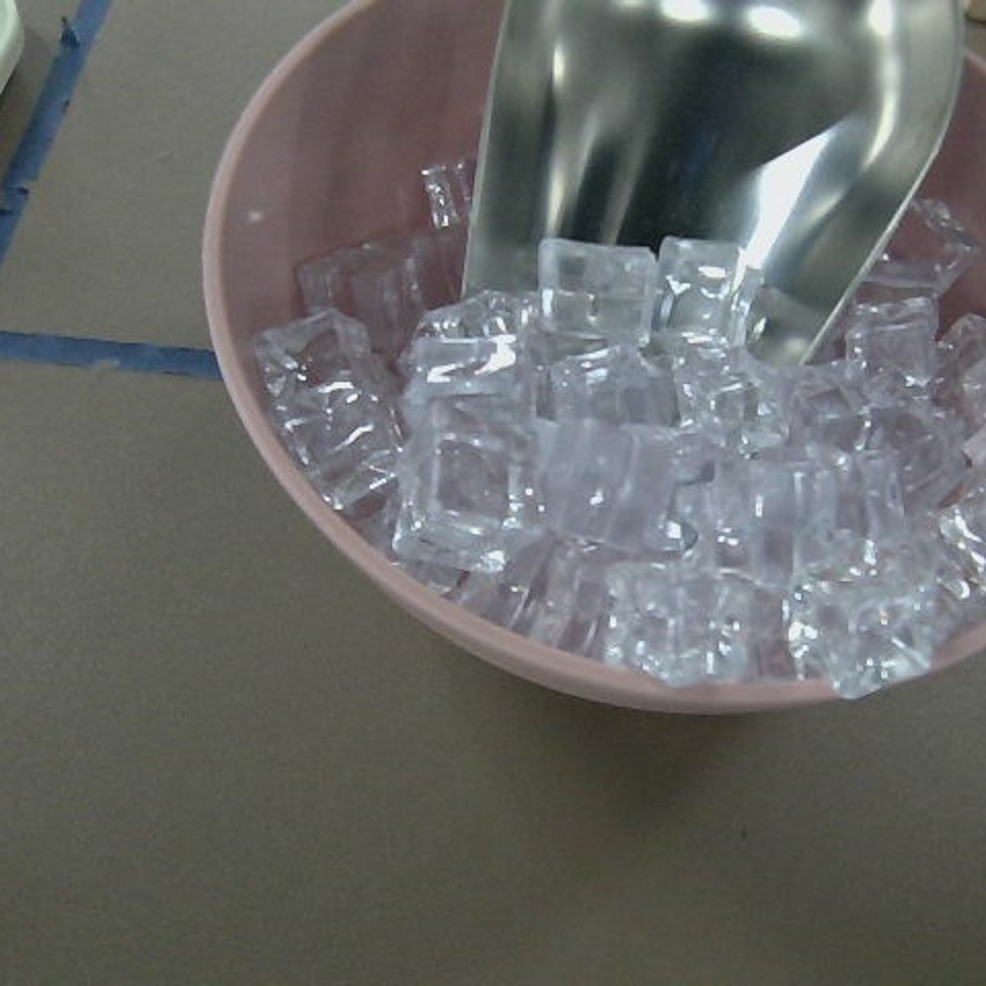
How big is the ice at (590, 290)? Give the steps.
Real size ≈ 2.6 cm
Endpoints: (541, 285), (654, 297)
Apparent size = √((654 - 541)² + (297 - 285)²) = 114 px
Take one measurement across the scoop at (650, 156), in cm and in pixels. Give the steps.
Real size ≈ 10.6 cm
Endpoints: (480, 137), (915, 187)
Apparent size = √((915 - 480)² + (187 - 137)²) = 438 px
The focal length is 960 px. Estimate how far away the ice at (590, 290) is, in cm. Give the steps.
Depth = focal length × real size / apparent size = 960 × 2.6 / 114 = 21.9 cm
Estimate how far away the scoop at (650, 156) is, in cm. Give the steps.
Depth = focal length × real size / apparent size = 960 × 10.6 / 438 = 23.2 cm
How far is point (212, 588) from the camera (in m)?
0.256
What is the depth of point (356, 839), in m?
0.233
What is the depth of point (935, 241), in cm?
26.3
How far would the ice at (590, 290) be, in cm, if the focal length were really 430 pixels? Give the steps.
Depth = focal length × real size / apparent size = 430 × 2.6 / 114 = 9.8 cm
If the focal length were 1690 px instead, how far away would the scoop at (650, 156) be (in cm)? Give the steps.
Depth = focal length × real size / apparent size = 1690 × 10.6 / 438 = 40.9 cm
